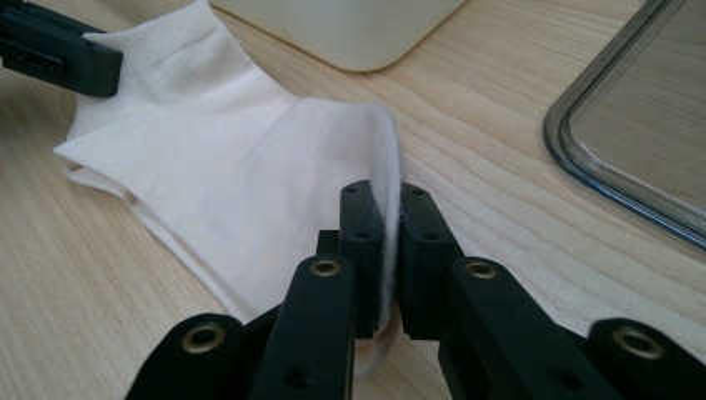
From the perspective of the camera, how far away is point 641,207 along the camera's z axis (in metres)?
0.126

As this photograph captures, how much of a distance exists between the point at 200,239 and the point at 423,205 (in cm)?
8.1

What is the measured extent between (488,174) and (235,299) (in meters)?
0.104

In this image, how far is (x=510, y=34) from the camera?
0.602 feet

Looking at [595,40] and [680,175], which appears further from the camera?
[595,40]

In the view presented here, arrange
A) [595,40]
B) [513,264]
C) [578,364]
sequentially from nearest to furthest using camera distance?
[578,364] < [513,264] < [595,40]

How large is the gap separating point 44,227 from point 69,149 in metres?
0.039

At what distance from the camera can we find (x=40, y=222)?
0.158 m

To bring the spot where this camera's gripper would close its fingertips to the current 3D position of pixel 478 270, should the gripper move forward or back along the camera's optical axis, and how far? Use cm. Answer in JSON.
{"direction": "back", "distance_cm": 3.9}

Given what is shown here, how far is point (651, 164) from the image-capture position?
13.5 cm

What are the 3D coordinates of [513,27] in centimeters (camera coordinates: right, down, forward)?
(8.4, -9.0, 18.6)

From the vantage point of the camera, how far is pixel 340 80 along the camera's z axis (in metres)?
0.180

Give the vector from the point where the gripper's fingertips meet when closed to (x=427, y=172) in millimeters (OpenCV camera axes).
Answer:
(22, -20, 34)

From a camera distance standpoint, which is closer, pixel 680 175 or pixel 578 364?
pixel 578 364

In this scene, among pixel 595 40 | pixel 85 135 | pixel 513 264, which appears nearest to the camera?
pixel 513 264

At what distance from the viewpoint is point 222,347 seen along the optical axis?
0.057 meters

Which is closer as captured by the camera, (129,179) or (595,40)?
(129,179)

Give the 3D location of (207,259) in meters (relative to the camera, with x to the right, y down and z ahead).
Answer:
(-0.049, 0.020, 0.122)

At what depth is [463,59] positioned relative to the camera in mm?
178

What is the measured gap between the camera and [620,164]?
13.6 cm

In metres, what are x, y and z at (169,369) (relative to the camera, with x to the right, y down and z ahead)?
(-0.026, 0.024, 0.052)

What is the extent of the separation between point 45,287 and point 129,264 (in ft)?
0.110

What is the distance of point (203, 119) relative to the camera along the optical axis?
164 millimetres

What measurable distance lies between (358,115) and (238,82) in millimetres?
59

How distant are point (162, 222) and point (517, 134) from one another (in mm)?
146

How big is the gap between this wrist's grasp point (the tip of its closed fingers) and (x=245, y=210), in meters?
0.054

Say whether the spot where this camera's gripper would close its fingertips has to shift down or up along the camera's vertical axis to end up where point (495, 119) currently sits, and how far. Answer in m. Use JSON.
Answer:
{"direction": "up", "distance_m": 0.044}
